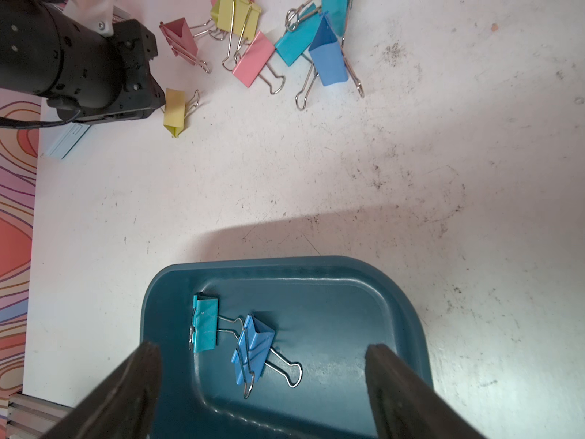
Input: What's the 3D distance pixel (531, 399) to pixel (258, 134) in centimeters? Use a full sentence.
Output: The straight-line distance between pixel (531, 399) and pixel (258, 134) is 30.1cm.
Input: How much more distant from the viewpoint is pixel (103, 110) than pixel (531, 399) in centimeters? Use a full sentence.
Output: The front-to-back separation from pixel (531, 399) back to pixel (103, 110) is 3.9cm.
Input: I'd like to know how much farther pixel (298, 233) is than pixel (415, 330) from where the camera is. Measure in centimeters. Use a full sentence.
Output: Compared with pixel (415, 330), pixel (298, 233) is farther from the lens by 9.3cm.
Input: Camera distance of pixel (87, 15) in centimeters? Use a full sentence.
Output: Pixel (87, 15) is at a depth of 20.4cm.
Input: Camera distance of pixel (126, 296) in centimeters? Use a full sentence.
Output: The z-distance from the camera to pixel (126, 296) is 33.4cm.
